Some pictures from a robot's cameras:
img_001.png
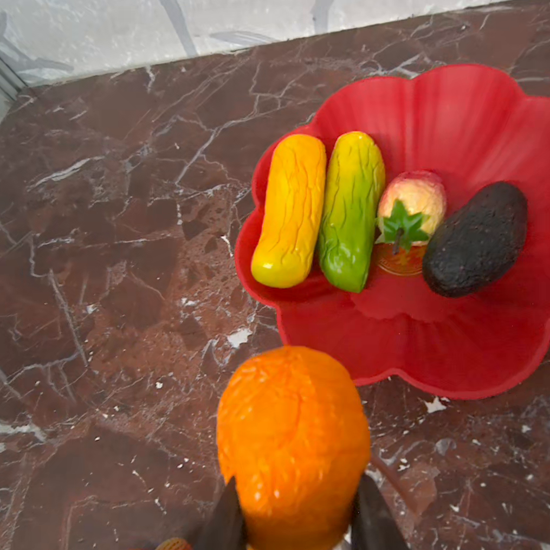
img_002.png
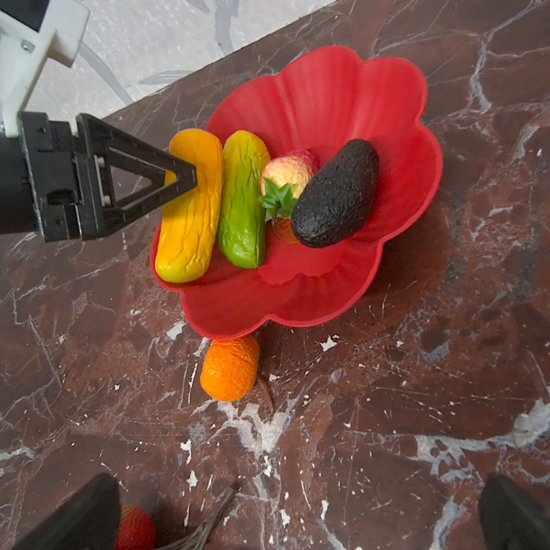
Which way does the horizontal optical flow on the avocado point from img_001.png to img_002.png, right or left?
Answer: left
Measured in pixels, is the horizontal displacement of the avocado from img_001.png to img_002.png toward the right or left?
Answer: left
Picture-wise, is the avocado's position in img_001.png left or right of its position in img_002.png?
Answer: right
